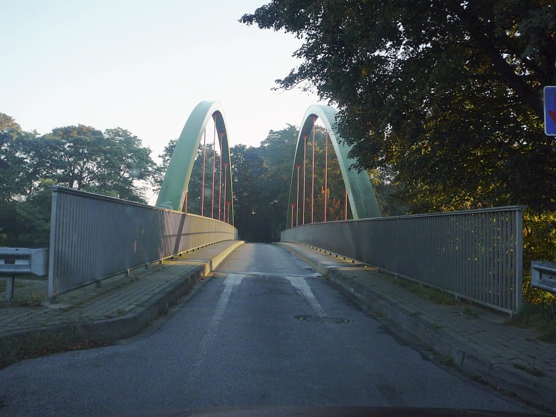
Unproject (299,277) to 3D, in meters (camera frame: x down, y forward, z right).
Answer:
(1.78, 13.76, 0.55)

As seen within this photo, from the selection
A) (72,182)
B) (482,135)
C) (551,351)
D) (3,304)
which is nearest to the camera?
(551,351)

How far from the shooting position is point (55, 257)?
20.7ft

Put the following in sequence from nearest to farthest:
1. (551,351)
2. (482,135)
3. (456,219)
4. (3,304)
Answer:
(551,351)
(3,304)
(456,219)
(482,135)

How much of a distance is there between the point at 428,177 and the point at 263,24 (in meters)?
4.60

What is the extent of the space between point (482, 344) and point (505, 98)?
6.70 m

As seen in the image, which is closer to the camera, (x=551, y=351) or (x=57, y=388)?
(x=57, y=388)

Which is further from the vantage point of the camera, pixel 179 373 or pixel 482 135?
pixel 482 135

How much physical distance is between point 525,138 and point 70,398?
885 centimetres

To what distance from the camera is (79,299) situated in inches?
275

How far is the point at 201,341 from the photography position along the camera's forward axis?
5.61 meters

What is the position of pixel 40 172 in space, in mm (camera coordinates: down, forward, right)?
(-3510, 51499, -23282)

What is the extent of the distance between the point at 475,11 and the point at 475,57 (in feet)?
6.25

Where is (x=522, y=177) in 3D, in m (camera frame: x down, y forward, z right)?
(-0.54, 9.41, 4.28)

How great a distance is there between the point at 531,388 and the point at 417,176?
700 centimetres

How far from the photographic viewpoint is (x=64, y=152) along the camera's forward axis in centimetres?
5292

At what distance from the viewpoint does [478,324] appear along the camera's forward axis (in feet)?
20.5

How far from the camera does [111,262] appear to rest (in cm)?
878

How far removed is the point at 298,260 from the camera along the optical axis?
21309 mm

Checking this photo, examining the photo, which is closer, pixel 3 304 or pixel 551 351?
pixel 551 351

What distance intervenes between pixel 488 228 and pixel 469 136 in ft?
10.7

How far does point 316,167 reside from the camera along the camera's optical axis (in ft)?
198

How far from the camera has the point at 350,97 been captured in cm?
1048
